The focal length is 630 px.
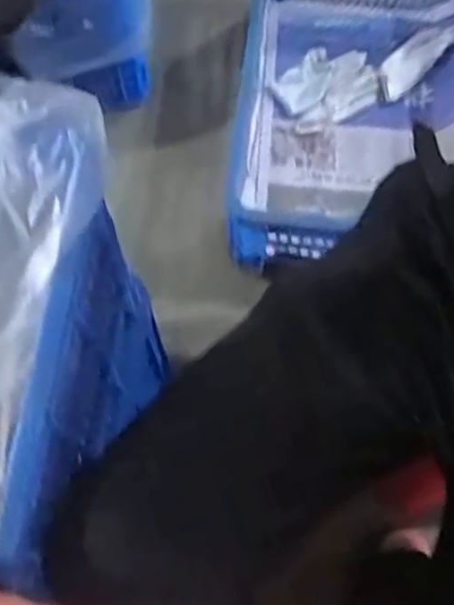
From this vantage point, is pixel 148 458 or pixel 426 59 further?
pixel 426 59

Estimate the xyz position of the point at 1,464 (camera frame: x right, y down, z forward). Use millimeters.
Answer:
(-144, 103, 404)

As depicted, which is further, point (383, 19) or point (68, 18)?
point (383, 19)

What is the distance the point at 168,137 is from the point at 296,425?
0.790 metres

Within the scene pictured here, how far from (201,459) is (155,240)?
0.609m

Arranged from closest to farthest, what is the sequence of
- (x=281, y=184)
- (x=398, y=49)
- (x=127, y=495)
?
(x=127, y=495) → (x=281, y=184) → (x=398, y=49)

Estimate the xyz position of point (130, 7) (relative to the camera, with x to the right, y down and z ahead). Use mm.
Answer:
(-139, -424, 910)

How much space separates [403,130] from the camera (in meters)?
1.050

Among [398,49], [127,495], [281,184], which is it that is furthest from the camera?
[398,49]

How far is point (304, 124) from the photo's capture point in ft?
3.423

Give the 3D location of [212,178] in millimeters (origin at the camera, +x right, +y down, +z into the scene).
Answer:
(-24, -207, 1059)

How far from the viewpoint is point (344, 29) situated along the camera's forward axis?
3.800 ft

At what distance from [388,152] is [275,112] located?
196 mm

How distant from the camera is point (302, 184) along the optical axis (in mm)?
1006

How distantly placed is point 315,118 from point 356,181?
0.427ft

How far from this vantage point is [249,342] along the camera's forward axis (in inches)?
17.68

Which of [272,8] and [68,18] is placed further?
[272,8]

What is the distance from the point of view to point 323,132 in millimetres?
1040

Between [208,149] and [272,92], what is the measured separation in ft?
0.465

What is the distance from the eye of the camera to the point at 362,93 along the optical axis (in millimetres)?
1068

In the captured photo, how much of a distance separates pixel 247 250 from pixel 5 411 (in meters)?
0.549

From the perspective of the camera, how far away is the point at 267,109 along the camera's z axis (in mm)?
1044

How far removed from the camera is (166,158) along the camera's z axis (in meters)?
1.062
